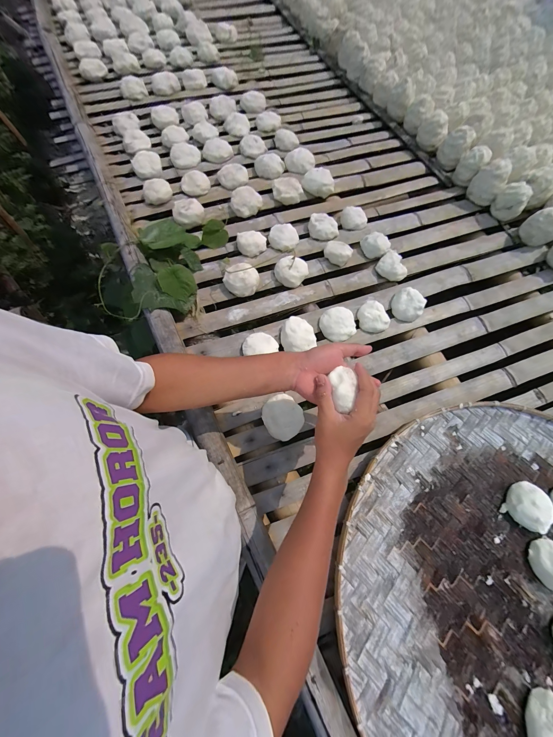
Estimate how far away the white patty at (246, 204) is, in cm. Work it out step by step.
Edges: (246, 185), (246, 218)
Physical span ~ 9.3 cm
Apparent span = 218 - 185 = 33 px
Focal length ~ 270 px
Distance from the camera = focal length * physical span / apparent span = 270 * 9.3 / 33 = 76.1 cm
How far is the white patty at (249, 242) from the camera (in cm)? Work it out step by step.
Edges: (236, 244), (267, 244)
Physical span ~ 8.1 cm
Apparent span = 267 - 236 = 31 px
Distance from the camera = focal length * physical span / apparent span = 270 * 8.1 / 31 = 70.5 cm
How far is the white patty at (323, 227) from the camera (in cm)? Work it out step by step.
Edges: (307, 227), (338, 227)
Physical span ~ 8.5 cm
Apparent span = 338 - 307 = 31 px
Distance from the camera = focal length * physical span / apparent span = 270 * 8.5 / 31 = 74.0 cm
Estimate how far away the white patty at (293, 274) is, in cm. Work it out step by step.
Edges: (274, 271), (309, 272)
Physical span ~ 8.9 cm
Apparent span = sqrt((309 - 274)**2 + (272 - 271)**2) = 35 px
Distance from the camera = focal length * physical span / apparent span = 270 * 8.9 / 35 = 68.7 cm
